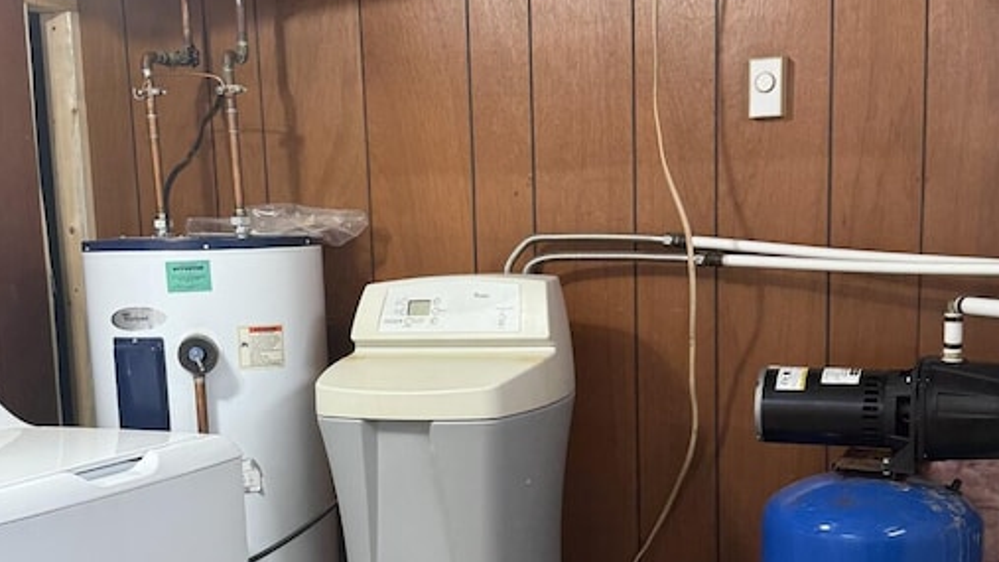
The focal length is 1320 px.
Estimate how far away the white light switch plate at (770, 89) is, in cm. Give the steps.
Endpoints: (768, 57), (767, 121)
True size ≈ 12.2 cm
Apparent size = sqrt((768 - 767)^2 + (121 - 57)^2) = 64 px
Depth = focal length * true size / apparent size = 1320 * 12.2 / 64 = 251.6 cm
